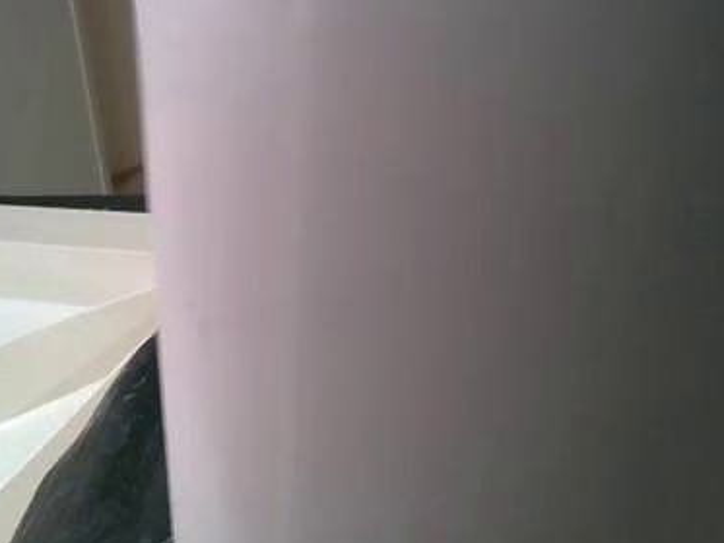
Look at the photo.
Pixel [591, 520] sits 6.4cm from the camera.
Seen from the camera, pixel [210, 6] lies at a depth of 6.3cm.
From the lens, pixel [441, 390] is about 6.2cm away.
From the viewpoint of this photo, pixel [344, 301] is 6.1cm away.
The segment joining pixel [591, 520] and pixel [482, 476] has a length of 0.9cm.
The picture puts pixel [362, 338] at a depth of 6.2cm.
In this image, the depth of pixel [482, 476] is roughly 6.3cm.
